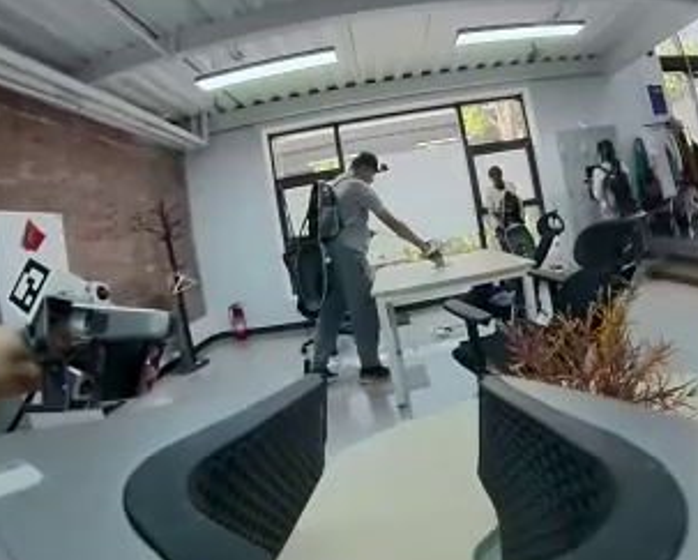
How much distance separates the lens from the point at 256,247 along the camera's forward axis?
453.4 cm

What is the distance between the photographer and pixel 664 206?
3321mm

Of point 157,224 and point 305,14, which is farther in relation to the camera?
point 157,224

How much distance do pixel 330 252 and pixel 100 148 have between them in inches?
99.13

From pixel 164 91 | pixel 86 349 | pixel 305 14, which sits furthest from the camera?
pixel 164 91

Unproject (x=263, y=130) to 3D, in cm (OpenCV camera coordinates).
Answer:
(-116.8, -193.1, 426.1)

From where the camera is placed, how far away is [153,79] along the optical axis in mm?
2869

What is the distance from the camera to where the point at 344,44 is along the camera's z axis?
286.4 centimetres

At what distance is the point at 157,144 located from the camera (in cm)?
379.2

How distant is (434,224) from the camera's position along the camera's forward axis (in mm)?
4396

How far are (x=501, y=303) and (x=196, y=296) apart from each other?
375.8 centimetres

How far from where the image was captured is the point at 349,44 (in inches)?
112.99

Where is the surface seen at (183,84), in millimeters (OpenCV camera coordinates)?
(-1809, -1963, 3134)

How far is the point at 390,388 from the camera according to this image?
2.565 meters

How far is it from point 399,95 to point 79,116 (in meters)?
3.519

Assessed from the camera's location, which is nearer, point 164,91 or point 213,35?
point 213,35

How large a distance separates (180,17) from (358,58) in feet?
6.121

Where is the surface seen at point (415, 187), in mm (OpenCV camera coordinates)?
(862, -1190, 4323)

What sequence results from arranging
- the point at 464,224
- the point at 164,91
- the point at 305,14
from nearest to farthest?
the point at 305,14 → the point at 164,91 → the point at 464,224

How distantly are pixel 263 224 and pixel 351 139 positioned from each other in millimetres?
1607

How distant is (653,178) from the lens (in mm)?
3337

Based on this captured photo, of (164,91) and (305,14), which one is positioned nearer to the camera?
(305,14)

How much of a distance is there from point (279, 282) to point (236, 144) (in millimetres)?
1922
